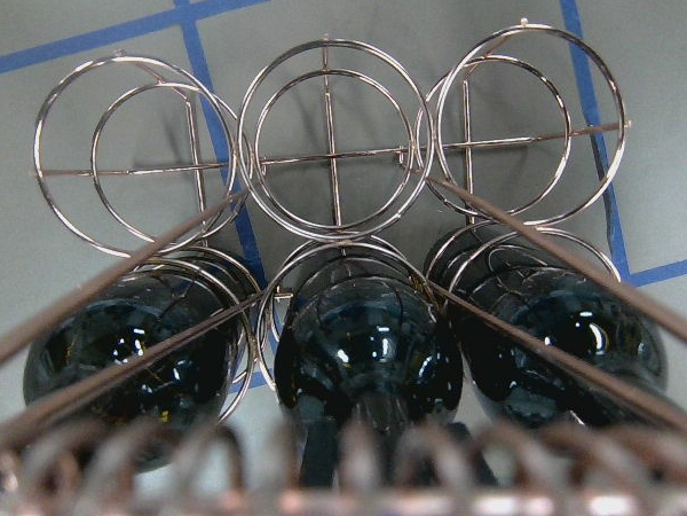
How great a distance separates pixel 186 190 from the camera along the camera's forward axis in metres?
0.34

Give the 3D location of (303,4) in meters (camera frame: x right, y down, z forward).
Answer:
(-0.025, -0.158, 0.328)

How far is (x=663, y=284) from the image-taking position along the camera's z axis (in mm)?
356

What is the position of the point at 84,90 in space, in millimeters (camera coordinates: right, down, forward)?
(-163, -105, 333)

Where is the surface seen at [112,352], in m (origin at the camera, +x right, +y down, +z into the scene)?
(-0.078, 0.032, 0.181)

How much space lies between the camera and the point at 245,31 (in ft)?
1.08

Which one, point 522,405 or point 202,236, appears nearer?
point 522,405

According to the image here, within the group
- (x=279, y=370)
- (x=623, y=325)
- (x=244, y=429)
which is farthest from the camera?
(x=244, y=429)

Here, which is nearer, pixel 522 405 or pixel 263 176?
pixel 522 405

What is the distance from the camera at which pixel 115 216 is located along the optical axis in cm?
33.0

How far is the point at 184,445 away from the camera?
0.630 ft

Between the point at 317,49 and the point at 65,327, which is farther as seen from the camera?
the point at 317,49

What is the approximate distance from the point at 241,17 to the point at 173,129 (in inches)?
3.19

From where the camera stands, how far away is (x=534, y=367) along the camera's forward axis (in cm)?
18.7

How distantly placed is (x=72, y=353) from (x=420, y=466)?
0.13 metres

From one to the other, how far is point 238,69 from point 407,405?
24.9cm

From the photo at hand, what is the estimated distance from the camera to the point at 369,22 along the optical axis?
1.084 feet

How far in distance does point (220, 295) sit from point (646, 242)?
0.28 metres

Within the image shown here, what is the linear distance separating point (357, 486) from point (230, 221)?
25.0cm

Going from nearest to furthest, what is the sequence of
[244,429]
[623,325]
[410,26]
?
[623,325] < [410,26] < [244,429]

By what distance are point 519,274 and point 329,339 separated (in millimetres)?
83

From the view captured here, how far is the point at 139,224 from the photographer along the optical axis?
1.133 feet

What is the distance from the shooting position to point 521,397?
192 millimetres
